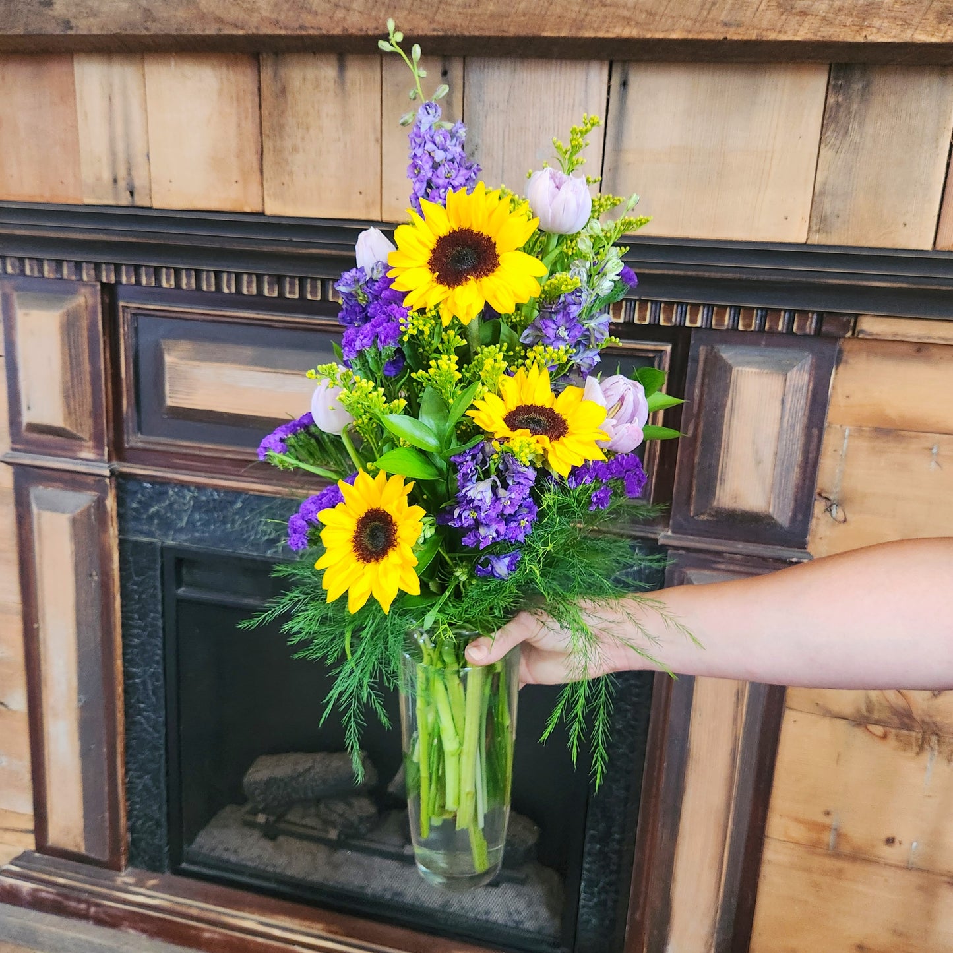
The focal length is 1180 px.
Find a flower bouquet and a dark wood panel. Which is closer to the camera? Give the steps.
Flower bouquet: pixel (471, 469), depth ~ 82.0 cm
Dark wood panel: pixel (73, 661), depth ~ 146.9 cm
Compare the depths: 82.0 < 146.9
Closer: flower bouquet
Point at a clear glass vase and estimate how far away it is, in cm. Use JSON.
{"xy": [458, 762], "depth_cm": 94.2}
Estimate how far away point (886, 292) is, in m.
1.125
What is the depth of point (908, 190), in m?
1.120
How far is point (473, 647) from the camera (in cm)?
88.9
